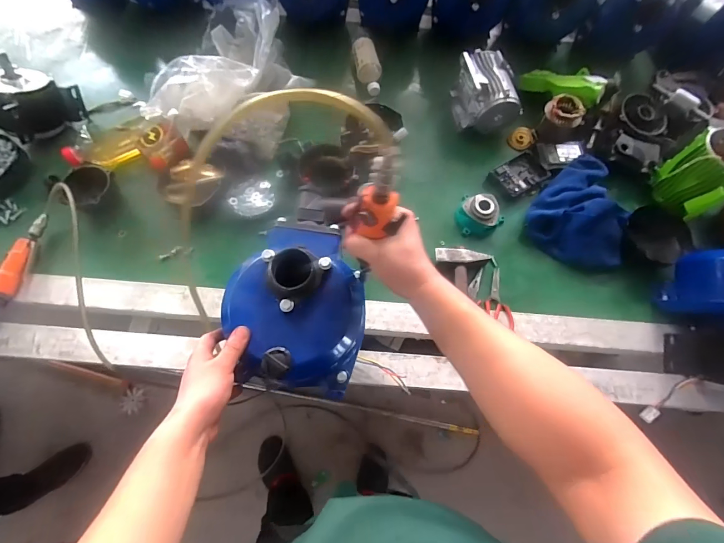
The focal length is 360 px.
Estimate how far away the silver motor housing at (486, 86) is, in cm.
92.0
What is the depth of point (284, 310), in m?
0.453
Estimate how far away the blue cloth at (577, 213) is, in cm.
80.0
